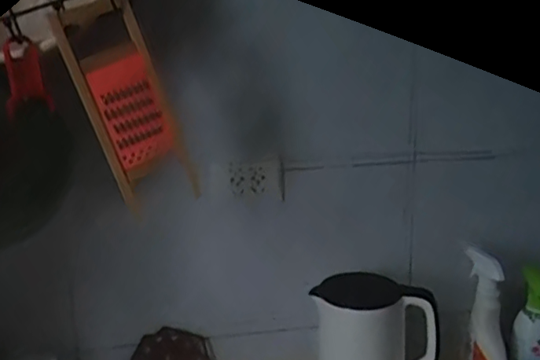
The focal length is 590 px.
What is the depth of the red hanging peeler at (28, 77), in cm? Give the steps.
Edge pixels: (9, 38), (53, 110)
Physical size ~ 9.6 cm
Size in pixels = sqrt((53 - 9)**2 + (110 - 38)**2) = 84 px
Depth = focal length * physical size / size in pixels = 590 * 9.6 / 84 = 67.4 cm
